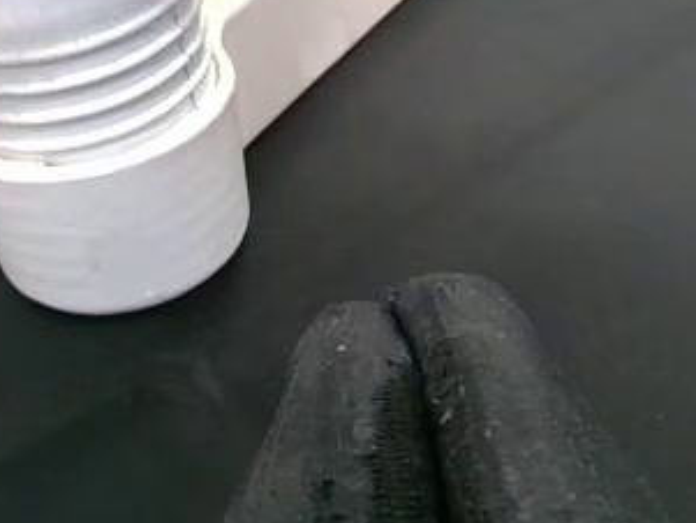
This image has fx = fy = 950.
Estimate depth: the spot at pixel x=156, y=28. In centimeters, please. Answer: ~15.1cm
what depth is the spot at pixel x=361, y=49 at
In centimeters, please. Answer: ~26.2cm
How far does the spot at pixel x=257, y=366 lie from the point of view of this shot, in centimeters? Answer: ~17.6cm
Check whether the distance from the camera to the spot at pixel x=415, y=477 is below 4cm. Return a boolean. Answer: false
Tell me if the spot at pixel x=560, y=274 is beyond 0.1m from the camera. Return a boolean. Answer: true
